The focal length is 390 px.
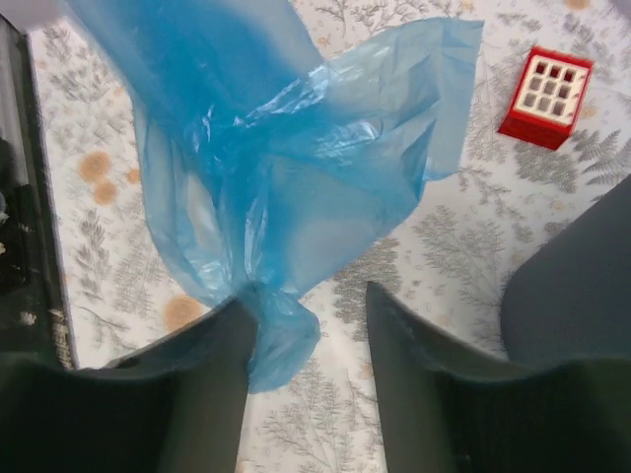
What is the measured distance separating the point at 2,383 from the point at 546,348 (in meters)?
0.31

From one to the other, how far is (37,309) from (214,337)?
0.42m

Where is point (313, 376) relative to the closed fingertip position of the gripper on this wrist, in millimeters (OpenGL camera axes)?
(-1, -106, -207)

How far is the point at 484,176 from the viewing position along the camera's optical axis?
1.327 feet

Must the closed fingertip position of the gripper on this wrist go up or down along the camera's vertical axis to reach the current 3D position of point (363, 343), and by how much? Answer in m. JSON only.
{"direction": "down", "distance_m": 0.077}

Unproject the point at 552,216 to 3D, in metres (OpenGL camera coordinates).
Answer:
(0.237, 0.025, -0.384)

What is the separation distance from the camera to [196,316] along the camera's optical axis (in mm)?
384

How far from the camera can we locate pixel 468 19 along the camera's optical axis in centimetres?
47.3

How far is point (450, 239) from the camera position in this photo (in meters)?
0.39

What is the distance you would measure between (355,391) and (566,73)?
39.4 cm

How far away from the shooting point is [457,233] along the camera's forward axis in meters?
0.39

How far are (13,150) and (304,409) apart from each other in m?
0.47

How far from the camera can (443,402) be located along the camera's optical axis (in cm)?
6.0

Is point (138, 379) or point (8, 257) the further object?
point (8, 257)

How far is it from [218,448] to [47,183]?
0.48 m

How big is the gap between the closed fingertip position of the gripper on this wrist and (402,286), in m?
0.24

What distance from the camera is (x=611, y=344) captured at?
0.19 metres

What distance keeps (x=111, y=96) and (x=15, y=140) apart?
13.2cm

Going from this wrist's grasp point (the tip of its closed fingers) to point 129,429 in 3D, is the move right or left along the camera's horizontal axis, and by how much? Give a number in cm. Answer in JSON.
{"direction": "left", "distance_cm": 2.5}

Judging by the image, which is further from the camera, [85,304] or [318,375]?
[85,304]

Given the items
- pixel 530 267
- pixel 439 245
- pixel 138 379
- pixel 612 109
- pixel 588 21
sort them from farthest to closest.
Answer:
pixel 588 21
pixel 612 109
pixel 439 245
pixel 530 267
pixel 138 379

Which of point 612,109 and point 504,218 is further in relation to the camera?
point 612,109

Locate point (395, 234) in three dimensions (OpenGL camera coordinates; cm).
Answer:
(8.1, 0.7, -39.3)

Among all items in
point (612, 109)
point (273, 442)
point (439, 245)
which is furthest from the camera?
point (612, 109)

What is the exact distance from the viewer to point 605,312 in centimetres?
19.0

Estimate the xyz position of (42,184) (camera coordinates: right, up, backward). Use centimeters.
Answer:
(-32.3, 6.6, -45.3)

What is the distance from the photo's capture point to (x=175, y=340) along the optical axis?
9.0cm
